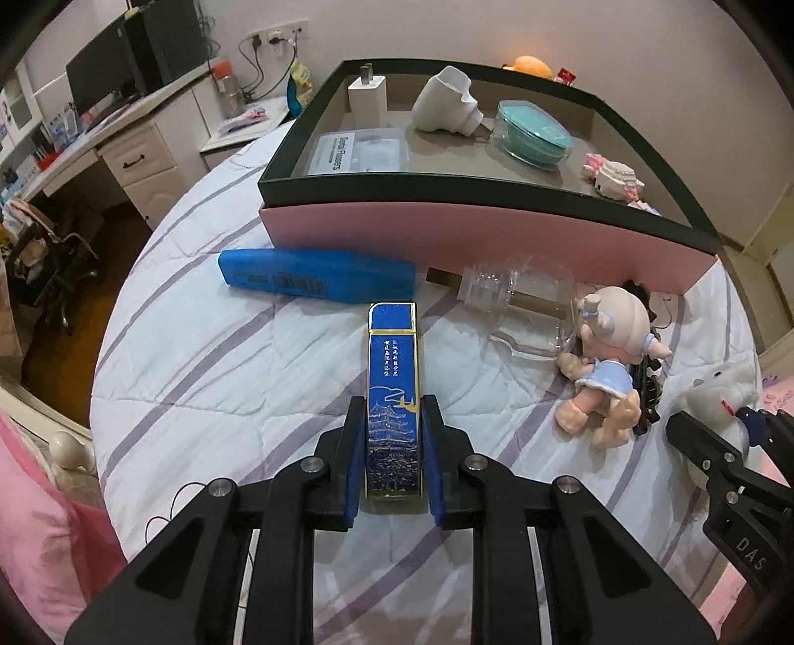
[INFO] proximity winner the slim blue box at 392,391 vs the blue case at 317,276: slim blue box
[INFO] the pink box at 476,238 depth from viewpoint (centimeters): 13.2
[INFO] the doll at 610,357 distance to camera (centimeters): 11.2
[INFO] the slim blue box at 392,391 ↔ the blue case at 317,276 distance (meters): 0.064
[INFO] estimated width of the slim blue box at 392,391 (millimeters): 20
